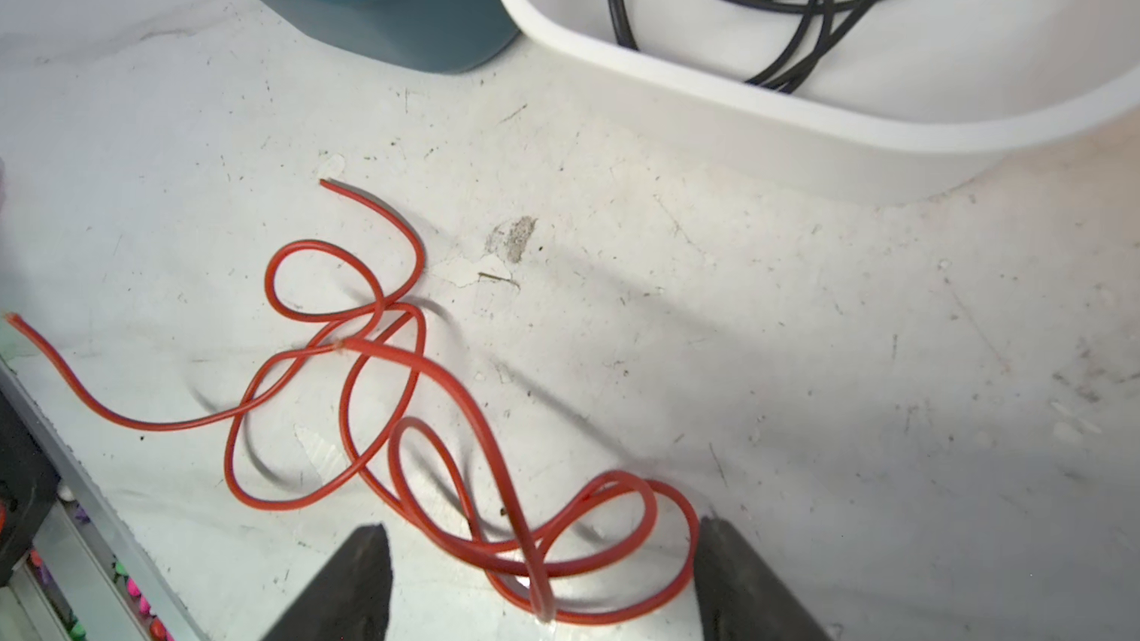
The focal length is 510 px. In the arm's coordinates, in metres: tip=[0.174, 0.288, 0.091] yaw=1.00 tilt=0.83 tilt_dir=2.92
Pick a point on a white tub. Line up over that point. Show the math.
White tub: pixel (948, 71)
Going straight down, the gripper lands at: (613, 498)
Gap right in the picture ≈ 0.111 m
Gap up in the picture ≈ 0.118 m
Picture right, in the arm's axes = (cos(yaw), sin(yaw)) = (cos(1.00), sin(1.00)) = (0.540, 0.841)
Picture up, in the arm's axes = (-sin(yaw), cos(yaw)) = (-0.841, 0.540)
Move = gap right * picture right + gap up * picture up = 0.111 * (0.540, 0.841) + 0.118 * (-0.841, 0.540) = (-0.039, 0.157) m
Goal = tip + move = (0.174, 0.288) + (-0.039, 0.157) = (0.135, 0.445) m
Distance to move = sqrt((-0.039)^2 + 0.157^2) = 0.162 m
Lined up to begin with (within 0.02 m)? 0.162 >= 0.02, so no
